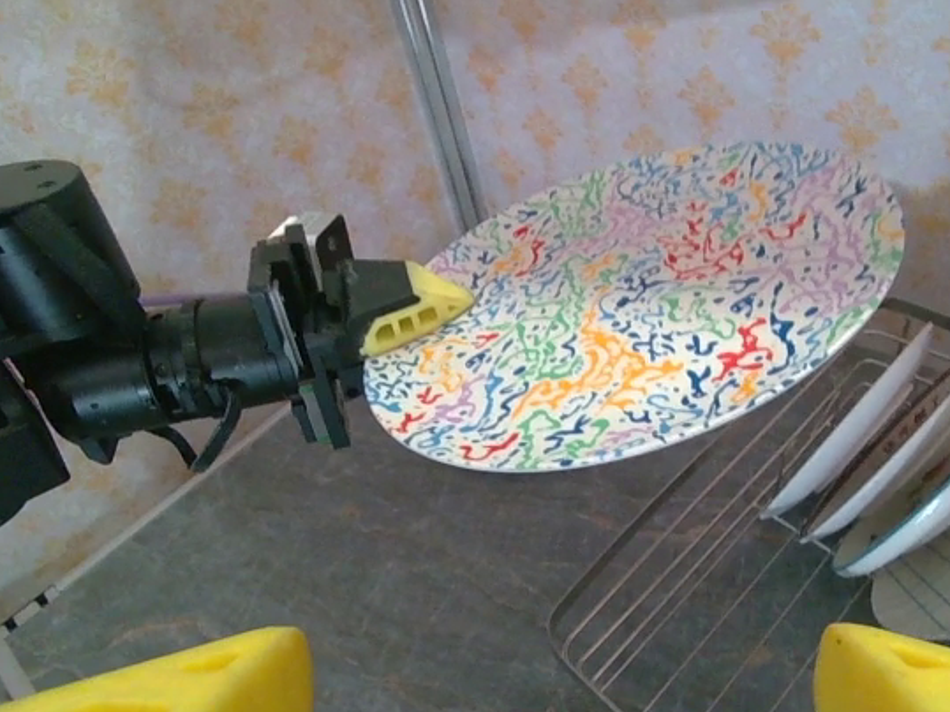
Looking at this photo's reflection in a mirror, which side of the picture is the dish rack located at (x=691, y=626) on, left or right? left
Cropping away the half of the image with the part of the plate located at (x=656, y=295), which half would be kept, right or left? left
